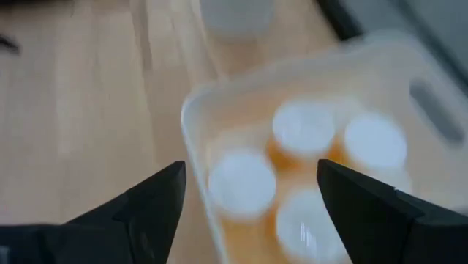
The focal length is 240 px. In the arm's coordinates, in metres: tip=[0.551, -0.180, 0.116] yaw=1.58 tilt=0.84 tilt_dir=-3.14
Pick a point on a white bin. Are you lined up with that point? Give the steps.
White bin: pixel (191, 125)
Spot straight below the gripper: (249, 195)
Gap right in the picture ≈ -0.051 m
Gap up in the picture ≈ 0.084 m
Picture right, in the arm's axes = (cos(yaw), sin(yaw)) = (cos(1.58), sin(1.58)) = (-0.009, 1.000)
Picture up, in the arm's axes = (-sin(yaw), cos(yaw)) = (-1.000, -0.009)
Move = gap right * picture right + gap up * picture up = -0.051 * (-0.009, 1.000) + 0.084 * (-1.000, -0.009) = (-0.084, -0.052) m
New position = tip + move = (0.551, -0.180) + (-0.084, -0.052) = (0.467, -0.232) m
Distance to move = sqrt((-0.084)^2 + (-0.052)^2) = 0.099 m
Lined up (within 0.02 m)? 0.099 >= 0.02, so no
